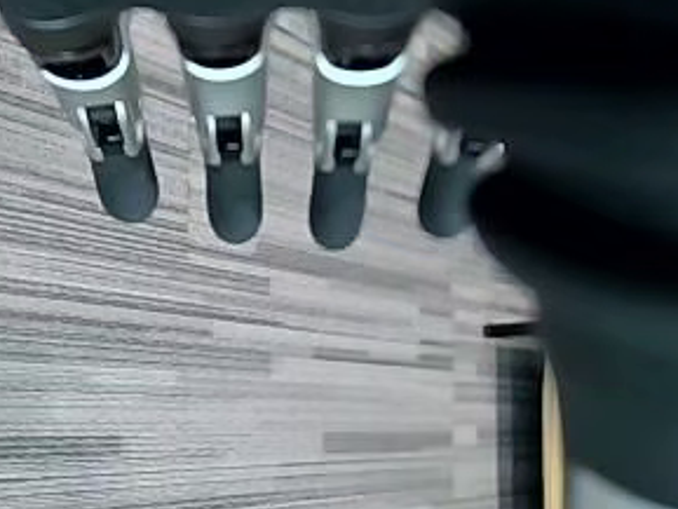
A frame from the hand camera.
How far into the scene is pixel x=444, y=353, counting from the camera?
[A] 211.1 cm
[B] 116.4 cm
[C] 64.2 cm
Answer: B
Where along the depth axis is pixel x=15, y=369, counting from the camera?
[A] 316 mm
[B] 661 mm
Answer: B
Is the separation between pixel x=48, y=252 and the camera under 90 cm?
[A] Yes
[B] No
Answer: A
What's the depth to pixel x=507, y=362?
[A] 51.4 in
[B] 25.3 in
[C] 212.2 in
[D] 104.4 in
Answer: A
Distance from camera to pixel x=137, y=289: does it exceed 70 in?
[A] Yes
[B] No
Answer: B
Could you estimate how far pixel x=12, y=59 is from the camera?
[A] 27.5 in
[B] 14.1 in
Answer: A
